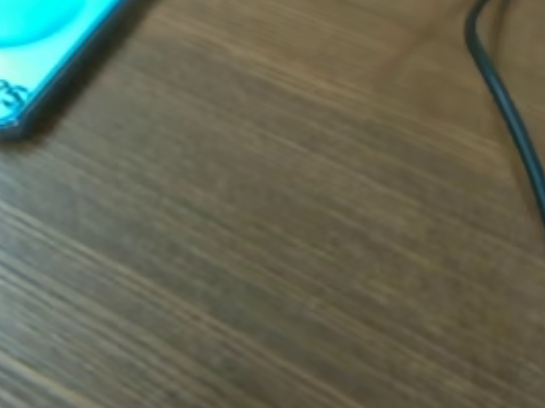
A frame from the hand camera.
depth of the surface at column 284, row 249 19.0 cm
how far away is the surface at column 364, row 245 from the camera in this shot 19.3 cm
Quick check: how far is the surface at column 131, row 45 from the surface at column 364, row 245? 10.7 cm
For this image, is the surface at column 82, row 25 less than 10 cm away from the camera? no
How far into the scene is the surface at column 131, row 45, counting from the camera? 22.7 cm
